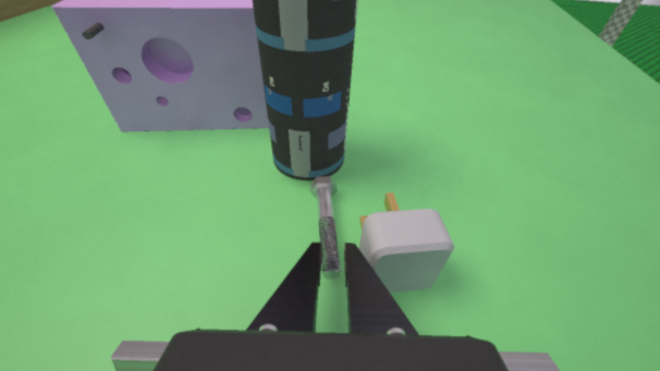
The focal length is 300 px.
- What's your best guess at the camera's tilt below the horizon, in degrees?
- Around 47°.
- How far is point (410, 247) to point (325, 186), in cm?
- Around 7.7 centimeters.
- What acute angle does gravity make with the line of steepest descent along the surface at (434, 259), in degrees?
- Around 0°.
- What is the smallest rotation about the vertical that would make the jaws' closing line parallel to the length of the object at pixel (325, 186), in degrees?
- Around 84°.
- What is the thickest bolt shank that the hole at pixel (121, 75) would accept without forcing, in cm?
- Around 1.3 centimeters.
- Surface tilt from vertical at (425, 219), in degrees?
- Around 90°.
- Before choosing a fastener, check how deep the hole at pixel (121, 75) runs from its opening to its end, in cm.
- Around 1.3 centimeters.
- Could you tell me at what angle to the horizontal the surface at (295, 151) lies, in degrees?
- Around 90°.
